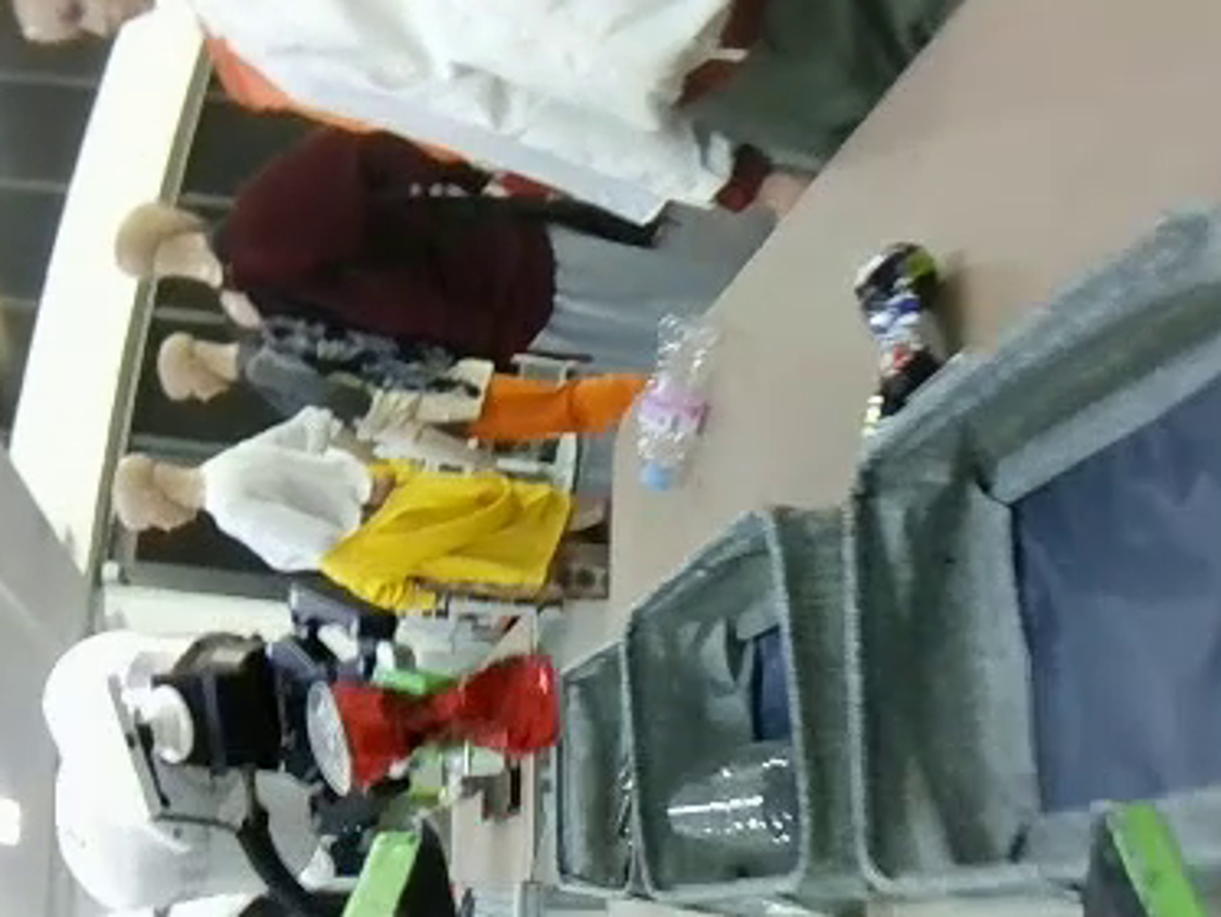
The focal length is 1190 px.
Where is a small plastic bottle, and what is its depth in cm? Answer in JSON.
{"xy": [675, 404], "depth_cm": 111.5}
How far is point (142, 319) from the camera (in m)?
5.50
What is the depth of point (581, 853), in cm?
113.1
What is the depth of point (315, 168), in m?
2.05
